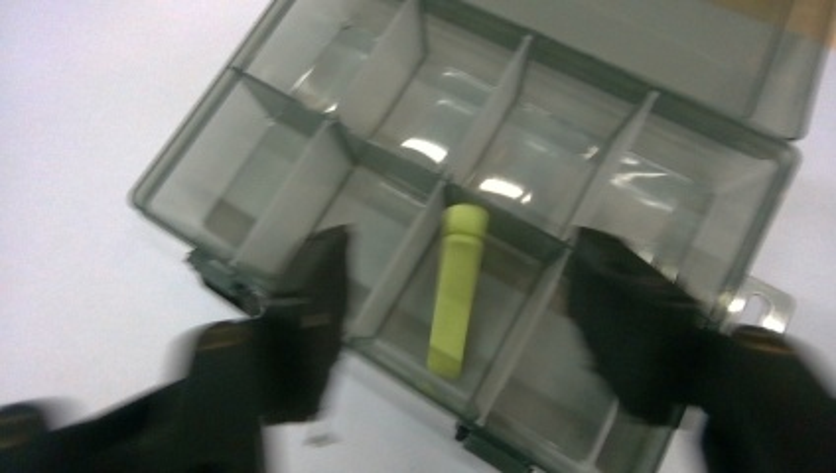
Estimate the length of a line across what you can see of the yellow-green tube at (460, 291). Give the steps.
Real size ≈ 1.4 cm
Edges: (437, 288), (474, 293)
Apparent size = sqrt((474 - 437)^2 + (293 - 288)^2) = 37 px
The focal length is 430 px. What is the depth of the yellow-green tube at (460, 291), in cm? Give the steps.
Depth = focal length * real size / apparent size = 430 * 1.4 / 37 = 16.3 cm
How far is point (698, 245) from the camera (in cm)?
17.0
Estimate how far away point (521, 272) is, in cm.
17.7
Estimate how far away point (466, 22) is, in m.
0.169
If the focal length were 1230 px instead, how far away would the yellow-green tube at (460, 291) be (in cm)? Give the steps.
Depth = focal length * real size / apparent size = 1230 * 1.4 / 37 = 46.5 cm
